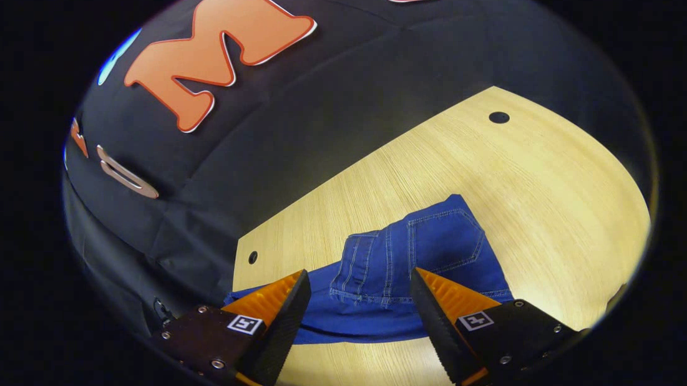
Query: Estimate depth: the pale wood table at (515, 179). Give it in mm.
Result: It's about 270 millimeters away.
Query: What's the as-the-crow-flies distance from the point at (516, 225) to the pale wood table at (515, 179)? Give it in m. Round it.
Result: Just about 0.10 meters.
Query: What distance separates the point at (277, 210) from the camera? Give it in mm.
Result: That's 617 millimeters.
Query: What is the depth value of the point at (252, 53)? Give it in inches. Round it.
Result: Close to 9 inches.
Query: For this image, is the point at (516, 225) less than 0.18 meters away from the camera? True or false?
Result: false
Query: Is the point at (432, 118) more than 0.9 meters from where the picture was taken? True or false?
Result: false
